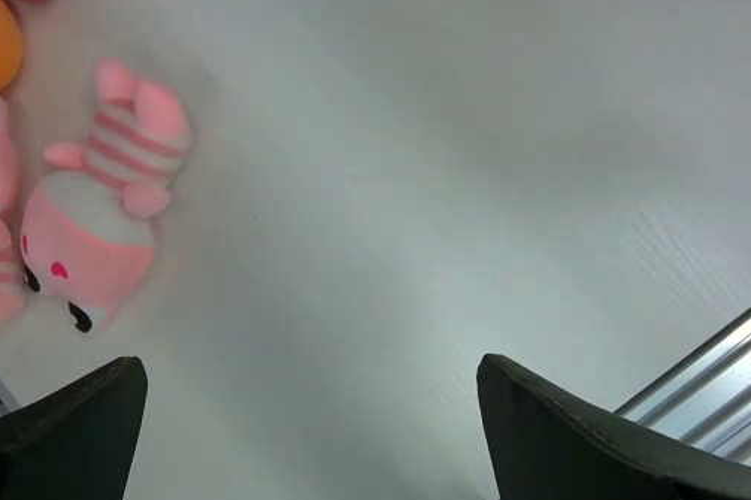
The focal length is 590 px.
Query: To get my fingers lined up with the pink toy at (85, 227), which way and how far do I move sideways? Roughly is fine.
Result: Left by 161 millimetres
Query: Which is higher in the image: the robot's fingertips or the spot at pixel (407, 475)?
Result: The robot's fingertips
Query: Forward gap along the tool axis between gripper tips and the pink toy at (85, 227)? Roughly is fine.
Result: 225 millimetres
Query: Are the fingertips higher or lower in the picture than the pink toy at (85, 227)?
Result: Lower
